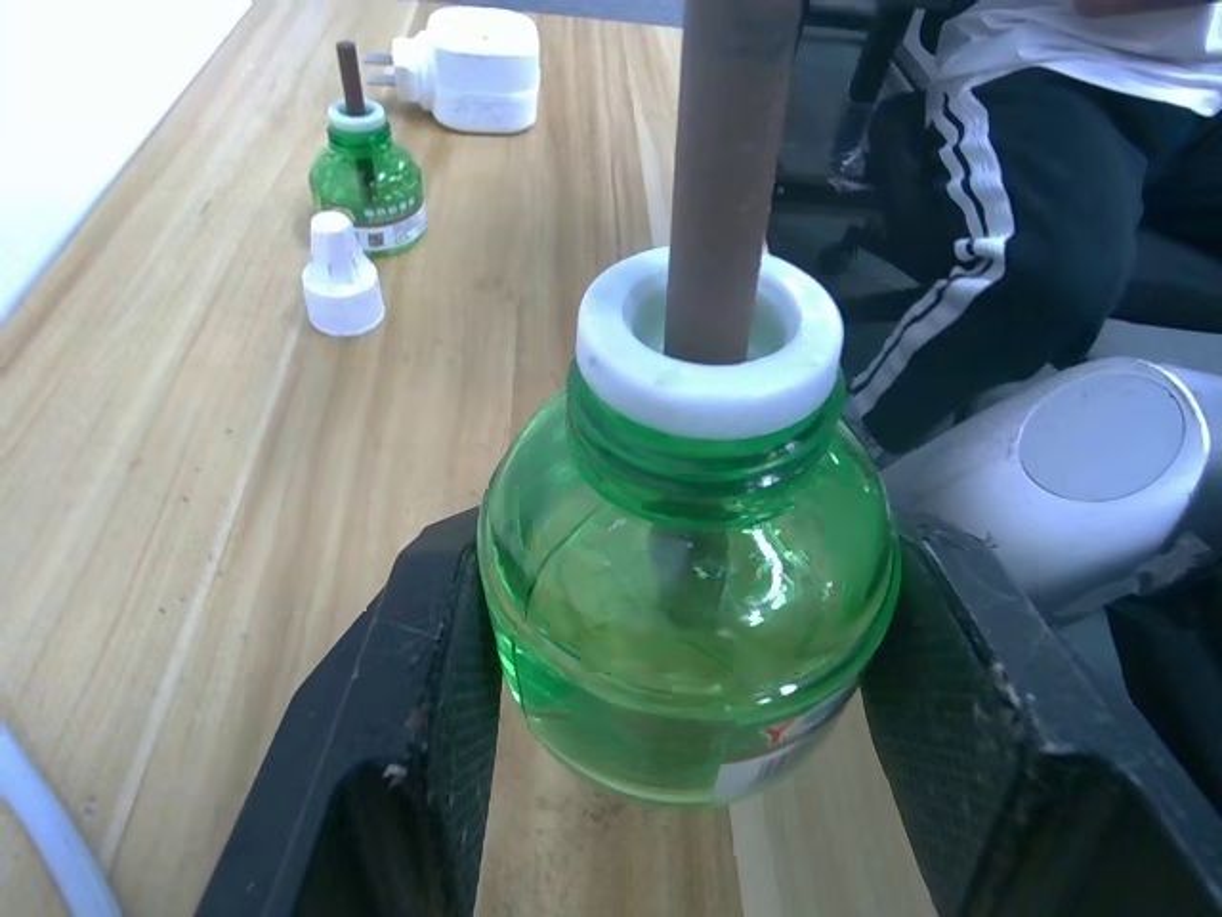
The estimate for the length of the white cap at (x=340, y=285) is 3.9 cm.
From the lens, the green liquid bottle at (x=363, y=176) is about 26.9 cm away.
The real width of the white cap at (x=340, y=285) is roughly 2.4 cm.
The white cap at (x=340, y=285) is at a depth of 24.3 cm.
